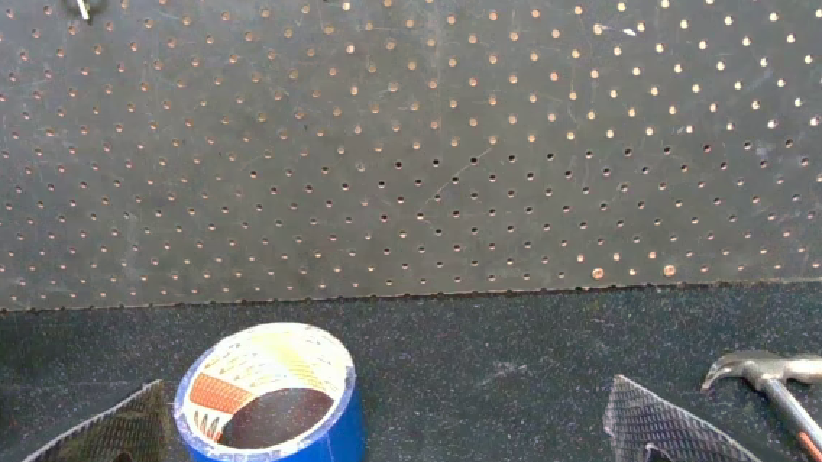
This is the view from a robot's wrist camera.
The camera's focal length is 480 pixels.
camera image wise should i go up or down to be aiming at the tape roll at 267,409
Pointing the TCP at the tape roll at 267,409 means moving it in the image down.

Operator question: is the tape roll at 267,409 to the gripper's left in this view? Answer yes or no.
Yes.

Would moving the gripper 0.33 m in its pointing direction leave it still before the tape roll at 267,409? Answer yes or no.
No.

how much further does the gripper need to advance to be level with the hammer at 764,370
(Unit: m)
Along the gripper's pointing direction, the hammer at 764,370 lies ahead of the fingertips by 0.133 m.

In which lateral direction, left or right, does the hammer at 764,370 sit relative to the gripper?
In this image, the hammer at 764,370 sits on the gripper's right.

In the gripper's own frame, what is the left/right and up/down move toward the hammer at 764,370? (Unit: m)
The sideways and vertical offset from the gripper's axis to the hammer at 764,370 is 0.213 m to the right and 0.120 m down.

